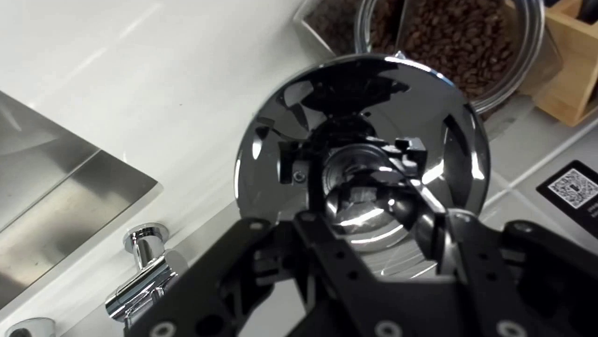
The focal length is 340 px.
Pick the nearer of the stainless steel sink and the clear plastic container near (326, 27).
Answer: The clear plastic container
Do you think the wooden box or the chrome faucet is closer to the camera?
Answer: The wooden box
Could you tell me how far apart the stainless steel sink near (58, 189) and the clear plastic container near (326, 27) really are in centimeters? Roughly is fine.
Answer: 32 centimetres
